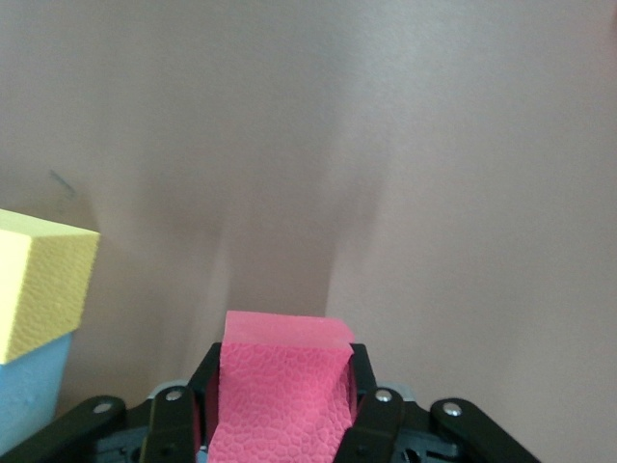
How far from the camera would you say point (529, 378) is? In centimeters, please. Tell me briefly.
24.0 cm, roughly.
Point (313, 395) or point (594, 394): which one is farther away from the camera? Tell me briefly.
Point (594, 394).
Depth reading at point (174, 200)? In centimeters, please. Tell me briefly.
Point (174, 200) sits about 22.7 cm away.
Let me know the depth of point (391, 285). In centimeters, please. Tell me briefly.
That's 23.4 cm.
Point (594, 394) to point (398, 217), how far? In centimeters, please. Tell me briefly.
The distance is about 17.4 cm.
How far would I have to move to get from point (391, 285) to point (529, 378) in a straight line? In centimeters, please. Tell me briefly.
I get 11.0 cm.
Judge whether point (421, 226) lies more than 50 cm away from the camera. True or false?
false
